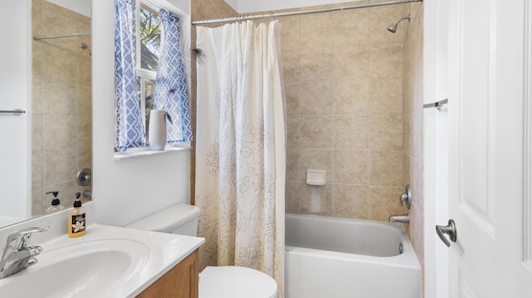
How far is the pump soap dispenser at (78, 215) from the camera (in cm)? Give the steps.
Edge pixels: (77, 192), (77, 237)
Real span ≈ 17.7 cm
Span in pixels = 237 - 192 = 45 px
Focal length ≈ 280 px
Distance from the camera = focal length * real span / span in pixels = 280 * 17.7 / 45 = 110.1 cm
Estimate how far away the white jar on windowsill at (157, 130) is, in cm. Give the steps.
Edge pixels: (157, 109), (157, 151)
Real span ≈ 23.6 cm
Span in pixels = 151 - 109 = 42 px
Distance from the camera = focal length * real span / span in pixels = 280 * 23.6 / 42 = 157.3 cm
